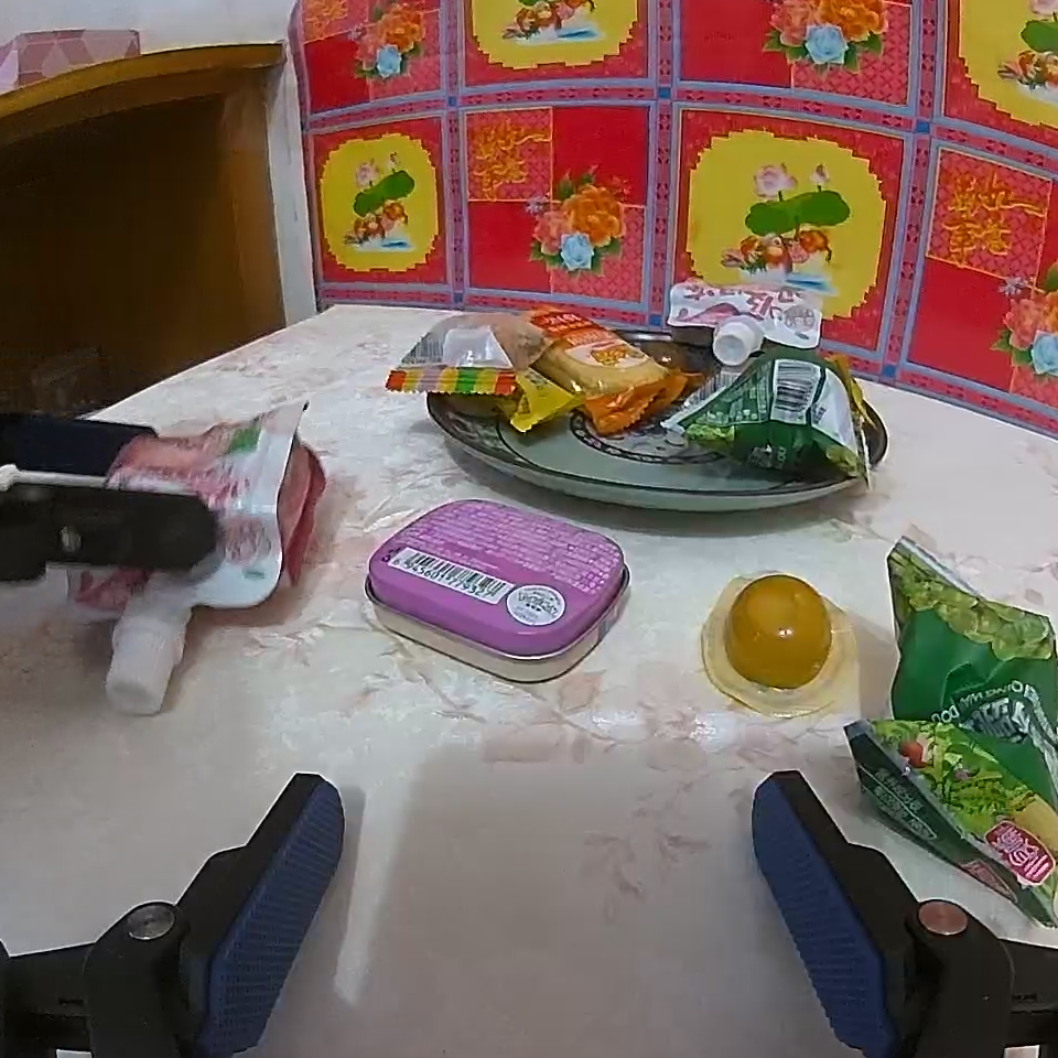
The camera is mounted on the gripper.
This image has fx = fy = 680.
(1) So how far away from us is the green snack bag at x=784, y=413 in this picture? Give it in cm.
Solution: 19.6 cm.
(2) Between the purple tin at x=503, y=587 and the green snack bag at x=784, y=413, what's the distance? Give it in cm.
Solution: 10.9 cm.
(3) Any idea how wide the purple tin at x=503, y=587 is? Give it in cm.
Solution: 6.0 cm.
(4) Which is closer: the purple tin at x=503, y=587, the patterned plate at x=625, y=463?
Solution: The purple tin.
